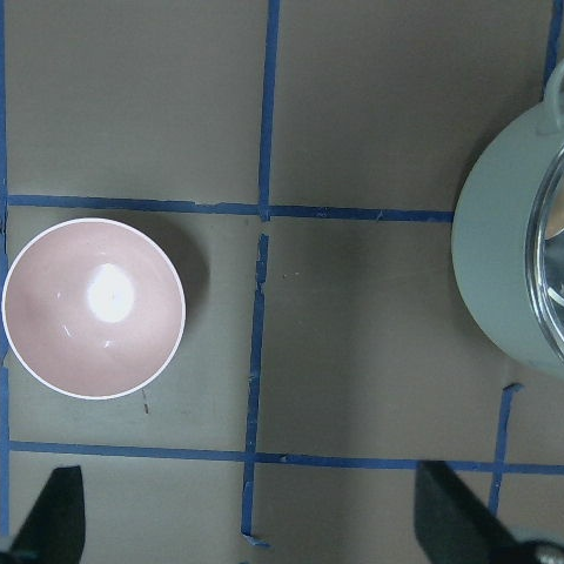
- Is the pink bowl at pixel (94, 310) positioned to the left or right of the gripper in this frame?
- left
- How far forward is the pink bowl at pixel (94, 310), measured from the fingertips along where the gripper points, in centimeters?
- approx. 34.8 centimeters
